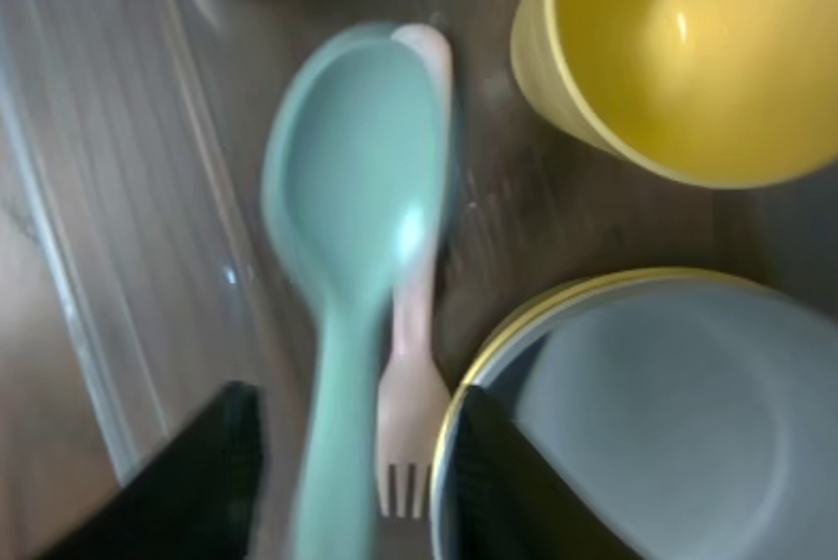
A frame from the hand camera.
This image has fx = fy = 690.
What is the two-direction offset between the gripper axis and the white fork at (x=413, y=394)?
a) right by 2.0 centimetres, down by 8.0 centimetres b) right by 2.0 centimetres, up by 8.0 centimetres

a)

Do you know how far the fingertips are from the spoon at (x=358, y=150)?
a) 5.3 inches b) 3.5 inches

a)

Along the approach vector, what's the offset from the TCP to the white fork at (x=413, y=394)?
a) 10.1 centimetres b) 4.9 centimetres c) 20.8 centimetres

a)

